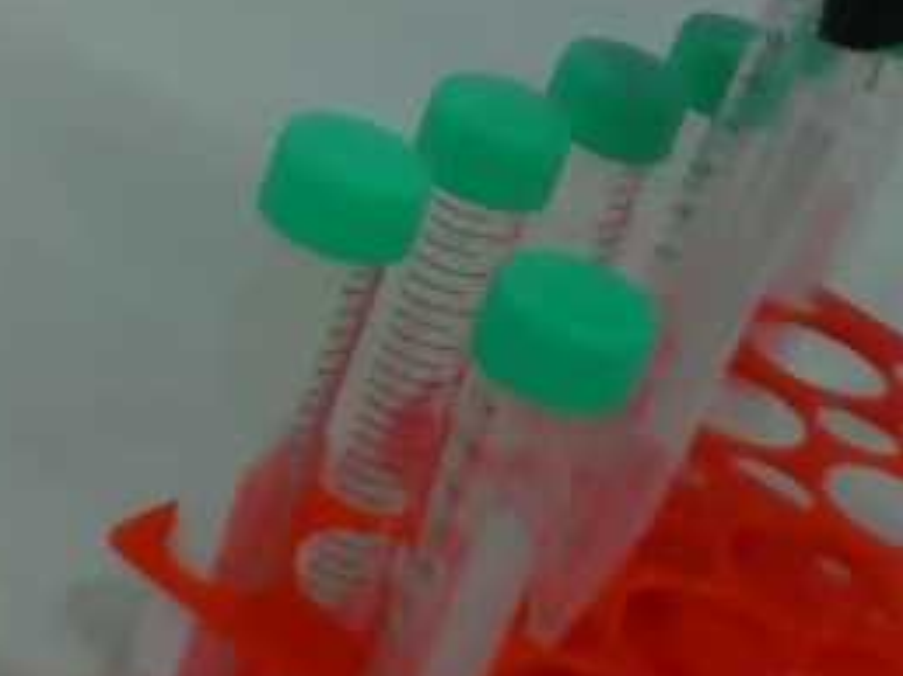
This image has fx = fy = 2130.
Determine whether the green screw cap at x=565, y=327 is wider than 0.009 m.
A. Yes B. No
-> A
